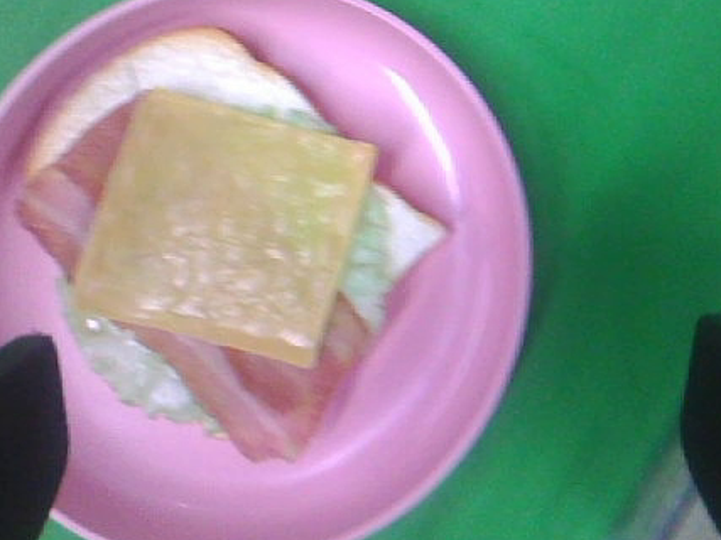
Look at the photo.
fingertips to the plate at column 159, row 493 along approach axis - 14.7 cm
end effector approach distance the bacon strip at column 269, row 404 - 14.4 cm
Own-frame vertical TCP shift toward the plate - Down
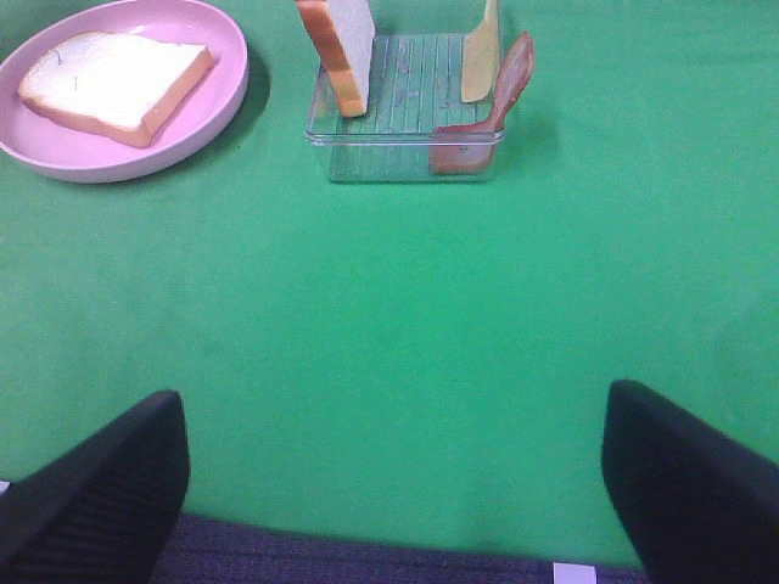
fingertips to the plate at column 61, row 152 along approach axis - 37.2 cm
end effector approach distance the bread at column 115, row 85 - 39.6 cm
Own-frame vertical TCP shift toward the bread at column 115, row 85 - Up
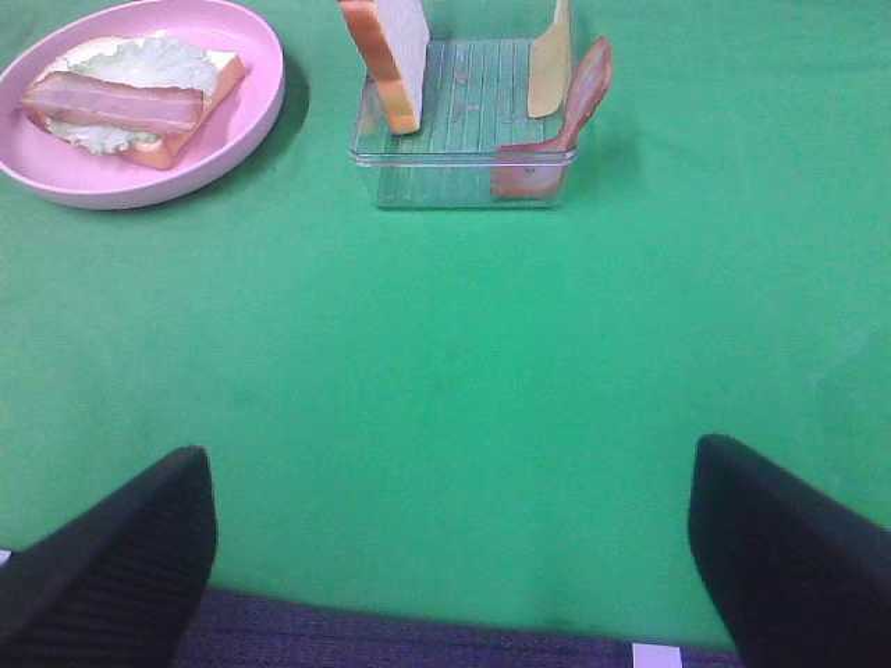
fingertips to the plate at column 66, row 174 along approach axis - 37.2 cm
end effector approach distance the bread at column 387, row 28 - 34.9 cm
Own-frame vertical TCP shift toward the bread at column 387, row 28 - Up
